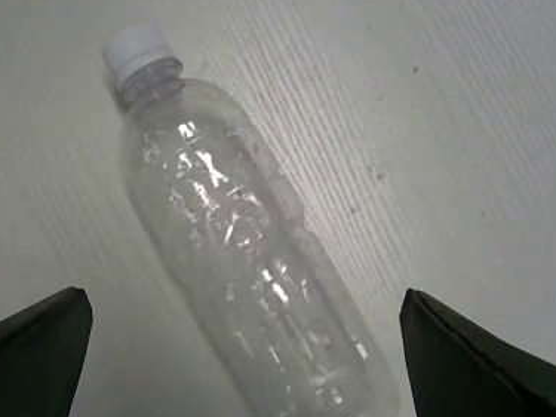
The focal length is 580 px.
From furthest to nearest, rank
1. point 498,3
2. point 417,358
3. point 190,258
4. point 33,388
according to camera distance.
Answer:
1. point 498,3
2. point 190,258
3. point 417,358
4. point 33,388

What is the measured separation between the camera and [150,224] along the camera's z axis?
296 mm

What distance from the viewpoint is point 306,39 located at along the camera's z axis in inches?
12.16

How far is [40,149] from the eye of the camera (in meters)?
0.296

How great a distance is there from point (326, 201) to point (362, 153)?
31 millimetres

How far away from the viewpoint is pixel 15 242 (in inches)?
11.46

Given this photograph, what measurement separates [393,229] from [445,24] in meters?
0.113

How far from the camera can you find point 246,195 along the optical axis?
300mm

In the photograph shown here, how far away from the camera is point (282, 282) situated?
11.70 inches

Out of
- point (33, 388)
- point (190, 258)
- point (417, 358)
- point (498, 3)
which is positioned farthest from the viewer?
point (498, 3)

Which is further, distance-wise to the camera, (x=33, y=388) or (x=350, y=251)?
(x=350, y=251)

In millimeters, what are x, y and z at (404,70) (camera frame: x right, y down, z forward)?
(66, -72, 311)

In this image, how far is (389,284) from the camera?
0.986 ft

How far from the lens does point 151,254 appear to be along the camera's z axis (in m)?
0.295

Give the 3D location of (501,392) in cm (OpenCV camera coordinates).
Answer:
(3.4, 2.8, 8.8)

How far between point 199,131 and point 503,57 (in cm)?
16.6

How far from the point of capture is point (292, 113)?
305 millimetres

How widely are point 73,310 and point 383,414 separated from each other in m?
0.204

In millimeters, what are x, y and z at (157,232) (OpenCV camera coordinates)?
(-61, 12, 296)

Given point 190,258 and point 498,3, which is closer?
point 190,258

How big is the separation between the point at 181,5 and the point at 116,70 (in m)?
0.048

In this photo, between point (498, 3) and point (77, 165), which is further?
point (498, 3)

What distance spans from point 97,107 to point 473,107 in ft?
0.645
